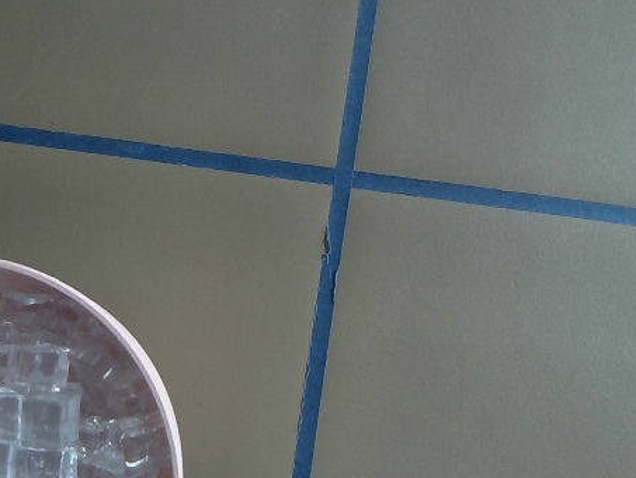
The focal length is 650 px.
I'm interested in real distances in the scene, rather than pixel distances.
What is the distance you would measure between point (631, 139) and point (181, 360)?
28.6 cm

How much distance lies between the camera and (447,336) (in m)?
0.372

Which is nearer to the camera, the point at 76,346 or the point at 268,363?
the point at 76,346

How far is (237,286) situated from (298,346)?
0.161 ft

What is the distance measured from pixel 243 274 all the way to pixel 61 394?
116 millimetres

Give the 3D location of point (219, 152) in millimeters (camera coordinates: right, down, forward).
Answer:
(-57, -50, 376)

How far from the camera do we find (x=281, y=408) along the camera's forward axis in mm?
369

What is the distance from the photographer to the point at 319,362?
1.215ft

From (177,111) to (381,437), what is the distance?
0.221m

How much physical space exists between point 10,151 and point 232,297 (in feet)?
0.516

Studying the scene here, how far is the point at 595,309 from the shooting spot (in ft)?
1.226

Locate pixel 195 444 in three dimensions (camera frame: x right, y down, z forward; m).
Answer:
(-0.070, 0.118, 0.367)

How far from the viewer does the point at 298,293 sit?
14.65 inches

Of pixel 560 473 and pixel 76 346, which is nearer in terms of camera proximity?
pixel 76 346

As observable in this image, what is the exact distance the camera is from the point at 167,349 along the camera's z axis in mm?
370

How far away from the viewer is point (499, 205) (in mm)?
376

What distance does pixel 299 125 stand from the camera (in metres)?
0.377

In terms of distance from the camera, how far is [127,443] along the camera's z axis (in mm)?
310

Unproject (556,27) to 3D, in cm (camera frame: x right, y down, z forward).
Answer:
(13.7, -12.2, 38.1)
